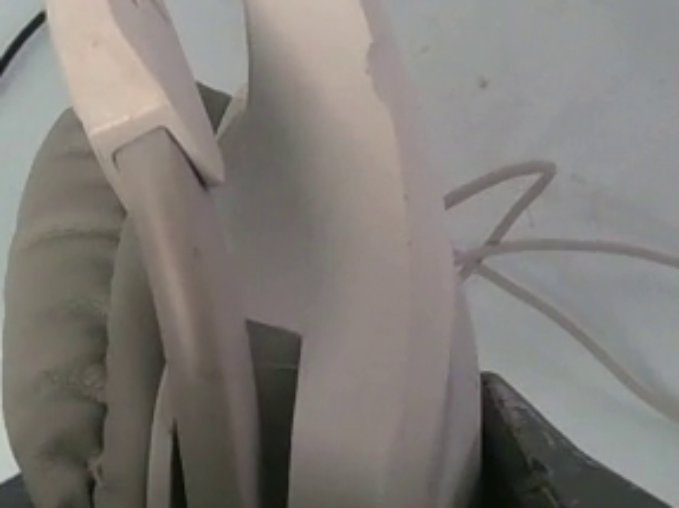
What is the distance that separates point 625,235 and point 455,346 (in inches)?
12.87

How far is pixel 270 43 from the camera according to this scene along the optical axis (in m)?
0.104

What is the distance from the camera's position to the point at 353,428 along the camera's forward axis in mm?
90

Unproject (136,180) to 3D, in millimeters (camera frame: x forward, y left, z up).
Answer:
(87, 17, 6)

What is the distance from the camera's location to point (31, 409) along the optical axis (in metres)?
0.091

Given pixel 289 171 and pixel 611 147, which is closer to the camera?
pixel 289 171

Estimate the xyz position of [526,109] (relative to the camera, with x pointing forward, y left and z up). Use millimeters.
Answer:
(422, -77, 59)

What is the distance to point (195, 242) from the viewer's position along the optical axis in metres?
0.087

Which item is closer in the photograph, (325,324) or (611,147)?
(325,324)

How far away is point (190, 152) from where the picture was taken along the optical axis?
0.289 ft

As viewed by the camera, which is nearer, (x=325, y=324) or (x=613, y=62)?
(x=325, y=324)

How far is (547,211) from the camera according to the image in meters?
0.409

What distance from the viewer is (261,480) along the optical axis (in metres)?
0.090

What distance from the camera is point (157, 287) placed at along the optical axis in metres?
0.086

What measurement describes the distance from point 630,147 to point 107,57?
14.38 inches

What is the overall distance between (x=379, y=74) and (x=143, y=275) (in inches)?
1.28

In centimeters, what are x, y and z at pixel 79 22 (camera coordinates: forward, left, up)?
(8.9, 2.3, 2.0)

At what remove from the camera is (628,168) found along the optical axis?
421mm

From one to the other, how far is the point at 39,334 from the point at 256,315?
0.020 meters

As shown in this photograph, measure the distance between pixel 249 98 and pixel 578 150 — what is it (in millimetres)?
336
